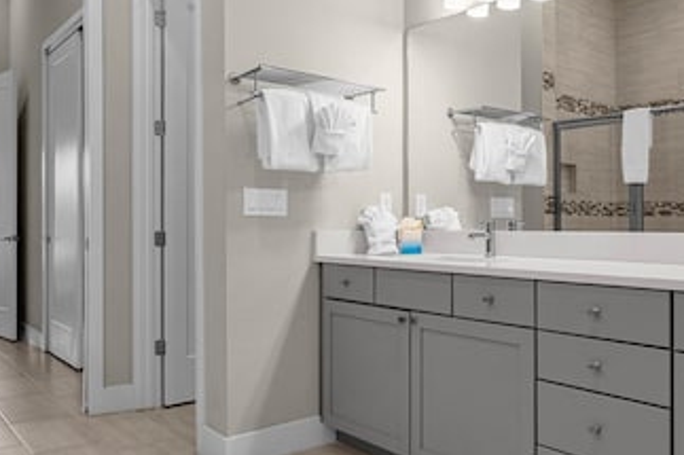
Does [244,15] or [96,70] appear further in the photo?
[96,70]

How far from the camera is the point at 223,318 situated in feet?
8.98

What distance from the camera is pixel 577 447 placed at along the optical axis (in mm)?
1866

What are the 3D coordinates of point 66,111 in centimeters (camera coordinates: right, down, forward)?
(-177, -76, 459)

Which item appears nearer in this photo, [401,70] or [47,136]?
[401,70]

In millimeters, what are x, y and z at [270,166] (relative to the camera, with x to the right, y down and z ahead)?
(-273, -241, 2689)

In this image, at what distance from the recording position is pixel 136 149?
3.55 m

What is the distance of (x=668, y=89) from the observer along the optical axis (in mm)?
2208

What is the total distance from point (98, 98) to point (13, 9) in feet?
10.3

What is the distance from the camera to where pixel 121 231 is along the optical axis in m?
3.62

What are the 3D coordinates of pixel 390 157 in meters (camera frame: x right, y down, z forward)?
(0.24, -0.33, 3.23)

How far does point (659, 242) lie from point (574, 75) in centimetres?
72

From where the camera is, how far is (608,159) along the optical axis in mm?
2387

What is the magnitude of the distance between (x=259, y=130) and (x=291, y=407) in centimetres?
116

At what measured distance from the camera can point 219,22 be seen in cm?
278

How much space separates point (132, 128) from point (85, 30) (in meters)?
0.54

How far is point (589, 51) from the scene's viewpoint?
8.10 feet

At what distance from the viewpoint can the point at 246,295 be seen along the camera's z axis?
9.05 feet

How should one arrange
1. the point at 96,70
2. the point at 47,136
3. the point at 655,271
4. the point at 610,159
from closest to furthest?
the point at 655,271 < the point at 610,159 < the point at 96,70 < the point at 47,136

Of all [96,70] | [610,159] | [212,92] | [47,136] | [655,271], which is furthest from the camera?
[47,136]

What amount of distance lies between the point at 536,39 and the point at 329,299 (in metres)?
1.38

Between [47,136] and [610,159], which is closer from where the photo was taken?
[610,159]

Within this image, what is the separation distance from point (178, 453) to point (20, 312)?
3.45 meters
